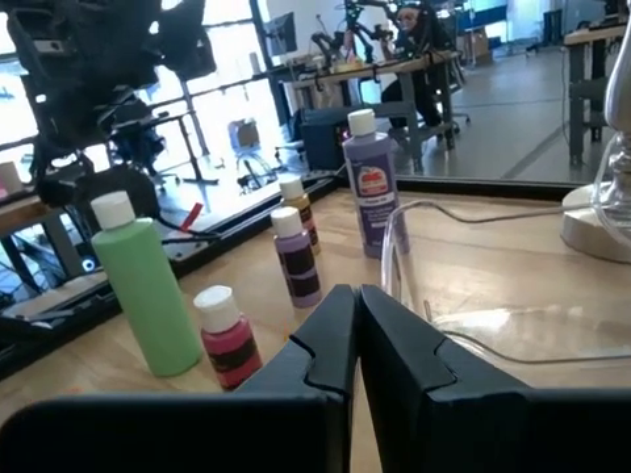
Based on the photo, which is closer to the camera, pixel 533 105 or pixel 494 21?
pixel 533 105

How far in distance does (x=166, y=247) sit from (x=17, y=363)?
8.46 inches

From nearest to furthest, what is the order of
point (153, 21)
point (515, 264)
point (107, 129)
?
point (153, 21) → point (515, 264) → point (107, 129)

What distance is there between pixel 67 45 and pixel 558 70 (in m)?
5.00

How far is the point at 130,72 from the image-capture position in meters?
0.39

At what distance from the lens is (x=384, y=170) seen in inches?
17.76

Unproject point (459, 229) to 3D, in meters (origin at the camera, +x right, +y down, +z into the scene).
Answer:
(0.174, -0.009, 0.515)

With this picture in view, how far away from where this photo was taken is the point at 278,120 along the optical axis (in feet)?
14.50

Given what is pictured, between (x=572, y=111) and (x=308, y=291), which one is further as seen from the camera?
(x=572, y=111)

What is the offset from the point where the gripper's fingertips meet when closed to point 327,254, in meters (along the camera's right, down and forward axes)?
(0.003, 0.004, 0.424)

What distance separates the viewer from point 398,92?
3.37 metres

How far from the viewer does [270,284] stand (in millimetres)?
494

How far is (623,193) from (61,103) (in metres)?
0.55

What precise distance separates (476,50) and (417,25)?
5.437 feet

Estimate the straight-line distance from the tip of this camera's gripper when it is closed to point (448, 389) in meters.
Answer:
0.05

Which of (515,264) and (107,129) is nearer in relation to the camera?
(515,264)

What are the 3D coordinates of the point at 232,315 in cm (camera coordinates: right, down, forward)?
(-5.6, 5.3, 28.9)

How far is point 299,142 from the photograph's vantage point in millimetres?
4169

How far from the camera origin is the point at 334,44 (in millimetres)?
3530

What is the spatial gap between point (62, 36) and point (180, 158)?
150.33 inches

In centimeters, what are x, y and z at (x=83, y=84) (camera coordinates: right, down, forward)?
(-20.7, -13.6, 38.2)

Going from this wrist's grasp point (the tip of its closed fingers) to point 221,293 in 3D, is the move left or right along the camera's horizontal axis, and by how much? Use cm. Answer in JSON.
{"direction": "left", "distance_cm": 7.6}

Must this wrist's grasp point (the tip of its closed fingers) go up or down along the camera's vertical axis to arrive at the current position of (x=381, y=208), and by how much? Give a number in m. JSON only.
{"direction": "up", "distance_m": 0.048}

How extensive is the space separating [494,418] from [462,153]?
11.980 feet

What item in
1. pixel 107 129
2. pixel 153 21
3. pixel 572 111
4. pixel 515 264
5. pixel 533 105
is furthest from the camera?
pixel 533 105

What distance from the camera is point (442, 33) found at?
3.34m

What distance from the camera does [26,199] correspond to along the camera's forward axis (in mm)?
1320
